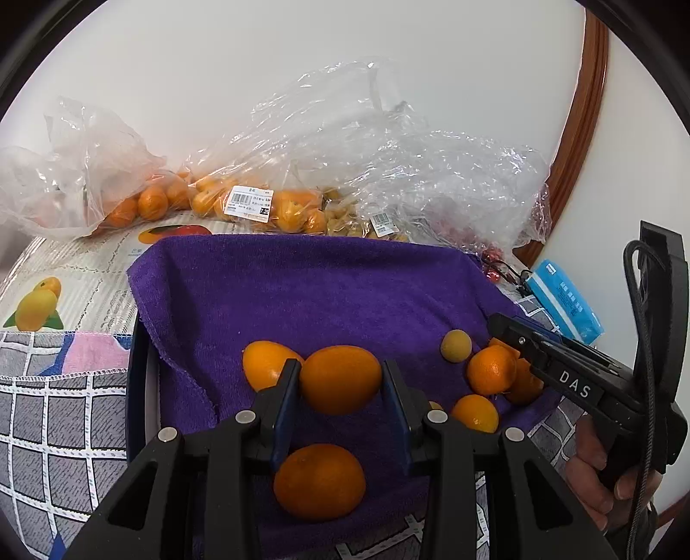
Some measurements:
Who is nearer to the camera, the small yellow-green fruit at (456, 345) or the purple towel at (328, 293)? That's the small yellow-green fruit.
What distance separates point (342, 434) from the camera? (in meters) About 0.136 m from the camera.
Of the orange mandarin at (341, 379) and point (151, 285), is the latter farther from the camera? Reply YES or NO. YES
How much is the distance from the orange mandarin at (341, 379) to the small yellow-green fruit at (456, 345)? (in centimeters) Around 13.0 cm.
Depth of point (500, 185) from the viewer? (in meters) Estimated at 0.245 m.
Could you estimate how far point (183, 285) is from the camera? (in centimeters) That's 17.0 cm.
